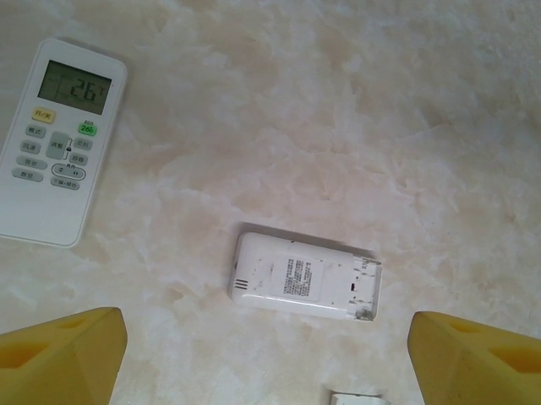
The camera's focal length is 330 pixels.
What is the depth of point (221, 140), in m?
0.261
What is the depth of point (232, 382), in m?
0.240
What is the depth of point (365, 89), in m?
0.317
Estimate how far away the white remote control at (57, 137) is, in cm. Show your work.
Real size ≈ 13.0 cm
Edges: (27, 241), (84, 49)
Size in the image = √((84 − 27)² + (241 − 49)²) = 200 px
Distance = focal length × real size ÷ size in the image = 330 × 13.0 ÷ 200 = 21.4 cm
